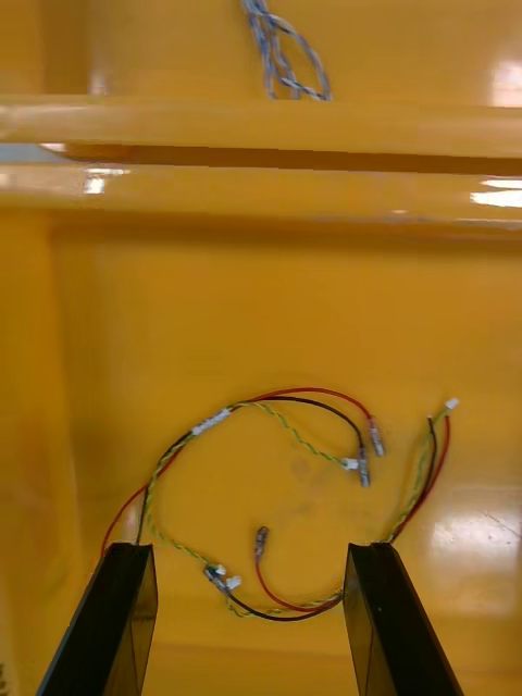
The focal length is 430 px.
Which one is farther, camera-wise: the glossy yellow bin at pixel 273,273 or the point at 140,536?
point at 140,536
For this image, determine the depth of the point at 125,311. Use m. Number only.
0.222
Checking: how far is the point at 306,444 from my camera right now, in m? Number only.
0.222
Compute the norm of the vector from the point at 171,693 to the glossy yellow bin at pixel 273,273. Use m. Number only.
0.254
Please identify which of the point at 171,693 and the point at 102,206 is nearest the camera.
point at 102,206
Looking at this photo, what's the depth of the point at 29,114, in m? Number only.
0.142
